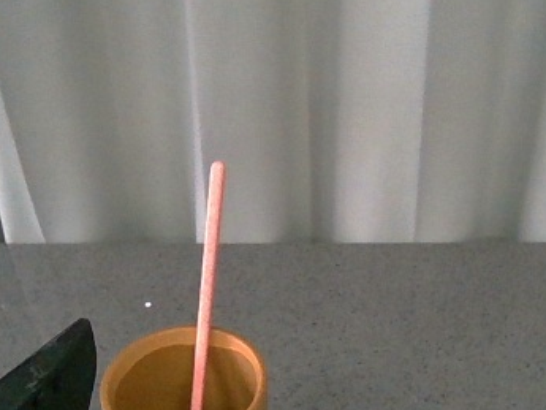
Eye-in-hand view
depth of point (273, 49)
It's 547 mm away.

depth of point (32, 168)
It's 607 mm away.

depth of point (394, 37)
It's 526 mm away.

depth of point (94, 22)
It's 562 mm away.

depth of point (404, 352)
It's 503 mm away.

